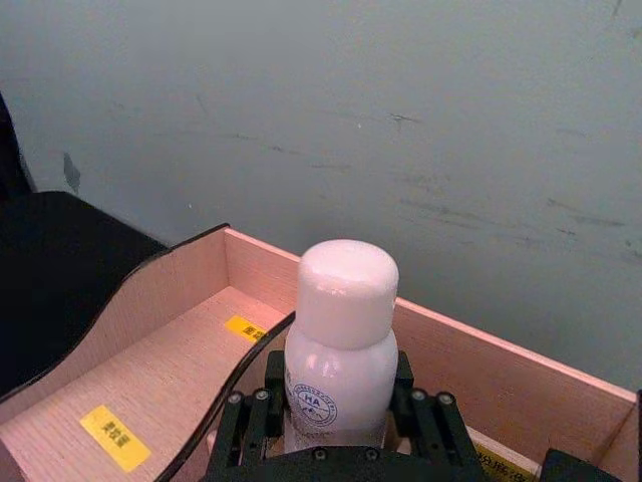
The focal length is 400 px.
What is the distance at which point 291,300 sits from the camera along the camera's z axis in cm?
29.2

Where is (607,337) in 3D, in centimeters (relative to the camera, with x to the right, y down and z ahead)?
(18.3, 6.1, 24.8)

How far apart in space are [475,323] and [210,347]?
0.653 feet

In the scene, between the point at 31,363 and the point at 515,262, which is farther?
the point at 31,363

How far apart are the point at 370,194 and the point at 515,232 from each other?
0.110 metres

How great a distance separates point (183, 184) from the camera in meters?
0.480

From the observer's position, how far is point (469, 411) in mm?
229

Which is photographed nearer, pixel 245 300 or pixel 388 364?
pixel 388 364

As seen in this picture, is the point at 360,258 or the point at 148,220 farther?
the point at 148,220

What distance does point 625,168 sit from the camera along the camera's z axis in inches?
8.21

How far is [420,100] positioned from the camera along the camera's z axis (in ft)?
0.860

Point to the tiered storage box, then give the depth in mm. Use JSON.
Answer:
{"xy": [129, 306], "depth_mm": 261}

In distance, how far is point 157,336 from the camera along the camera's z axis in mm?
279

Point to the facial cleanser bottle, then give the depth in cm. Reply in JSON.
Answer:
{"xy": [342, 342], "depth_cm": 12.3}

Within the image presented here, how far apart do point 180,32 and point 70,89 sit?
0.292 metres

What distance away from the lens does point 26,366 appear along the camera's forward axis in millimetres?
362

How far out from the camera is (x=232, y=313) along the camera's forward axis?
0.303 meters

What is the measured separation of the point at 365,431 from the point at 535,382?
0.109m

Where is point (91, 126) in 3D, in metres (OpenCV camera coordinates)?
(-0.330, -0.168, 0.570)
